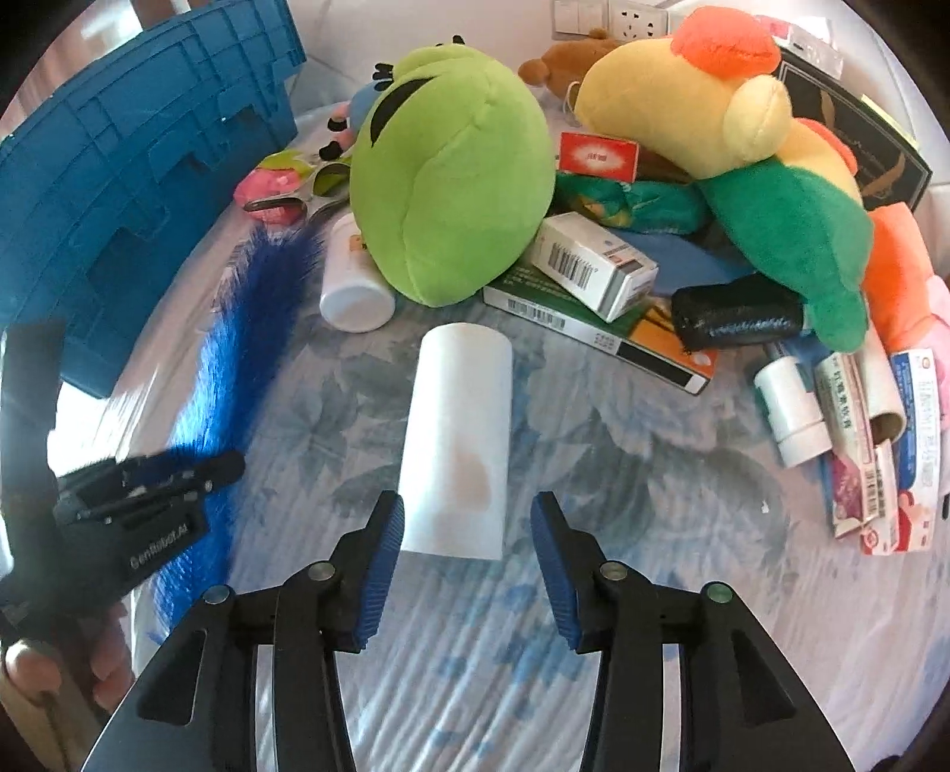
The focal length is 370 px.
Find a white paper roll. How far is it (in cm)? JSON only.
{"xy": [459, 439], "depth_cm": 13.6}
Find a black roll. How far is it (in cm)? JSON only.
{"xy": [735, 318], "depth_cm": 13.6}
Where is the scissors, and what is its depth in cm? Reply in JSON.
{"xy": [296, 199], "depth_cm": 25.0}
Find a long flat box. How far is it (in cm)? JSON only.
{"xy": [599, 323], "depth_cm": 17.3}
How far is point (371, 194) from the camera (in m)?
0.13
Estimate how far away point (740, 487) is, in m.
0.14
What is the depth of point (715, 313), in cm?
13.9
